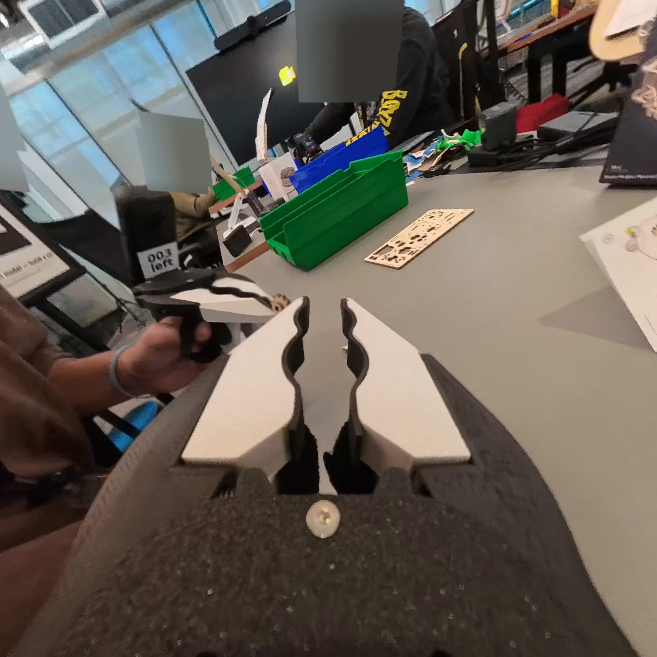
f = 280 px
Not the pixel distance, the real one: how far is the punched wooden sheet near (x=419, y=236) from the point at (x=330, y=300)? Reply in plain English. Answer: I get 181 mm.
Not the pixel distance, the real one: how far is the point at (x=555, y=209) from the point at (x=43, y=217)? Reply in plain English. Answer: I get 5520 mm.
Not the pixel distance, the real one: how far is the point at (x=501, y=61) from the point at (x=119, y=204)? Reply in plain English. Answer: I get 6655 mm.
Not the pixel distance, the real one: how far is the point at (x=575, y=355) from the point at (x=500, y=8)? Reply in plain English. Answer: I get 3786 mm.
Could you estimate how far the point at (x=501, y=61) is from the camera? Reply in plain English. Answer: The camera is 4449 mm from the point at (x=501, y=61).
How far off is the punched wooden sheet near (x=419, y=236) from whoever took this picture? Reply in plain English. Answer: About 449 mm.
